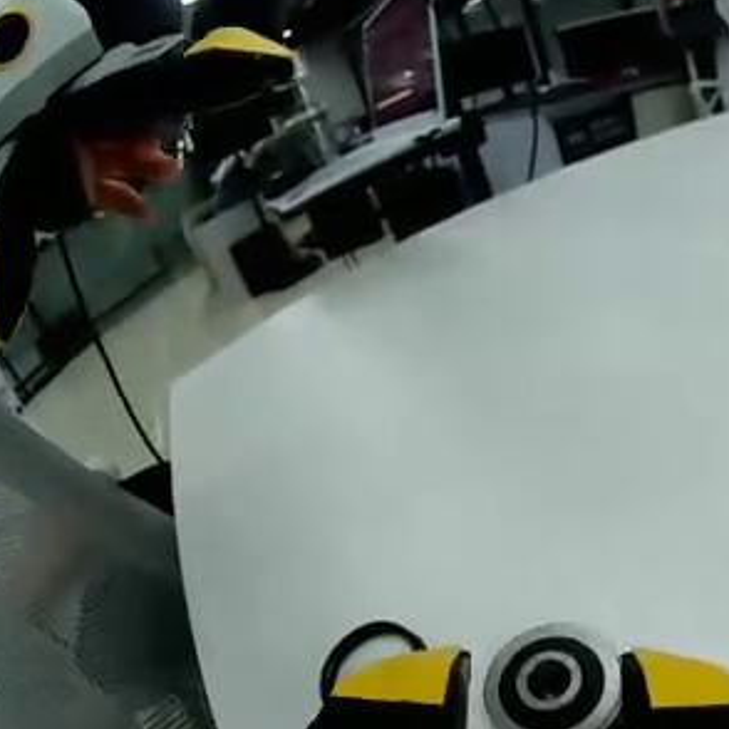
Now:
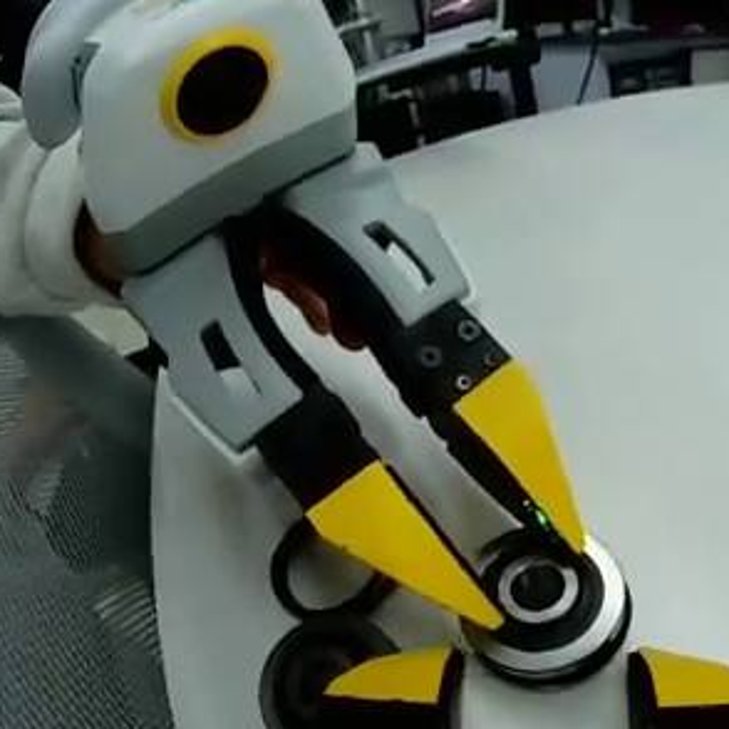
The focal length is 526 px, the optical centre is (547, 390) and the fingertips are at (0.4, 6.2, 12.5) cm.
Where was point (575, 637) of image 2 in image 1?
[582, 718]
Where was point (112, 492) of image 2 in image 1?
[137, 622]
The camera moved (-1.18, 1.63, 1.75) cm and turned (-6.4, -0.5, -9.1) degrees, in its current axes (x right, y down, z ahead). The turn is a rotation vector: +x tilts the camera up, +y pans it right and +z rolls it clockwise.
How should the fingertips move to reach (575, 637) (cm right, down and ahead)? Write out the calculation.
Same point in image 1: (582, 718)
Lens distortion: too large to triangulate
Depth by eye ≈ 11.2 cm
Right of the camera ≈ 0.7 cm
Down from the camera ≈ 5.7 cm
From the fingertips = (right, down, depth) - fingertips = (0.7, 5.7, 11.2) - (0.4, 6.2, 12.5) = (0.3, -0.5, -1.3) cm
Between the fingers? yes
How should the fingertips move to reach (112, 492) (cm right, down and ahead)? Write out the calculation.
Same point in image 1: (137, 622)
Lens distortion: too large to triangulate
Depth by eye ≈ 18.4 cm
Right of the camera ≈ -20.8 cm
Down from the camera ≈ 4.9 cm
From the fingertips = (right, down, depth) - fingertips = (-20.8, 4.9, 18.4) - (0.4, 6.2, 12.5) = (-21.2, -1.3, 5.9) cm
Between the fingers? no
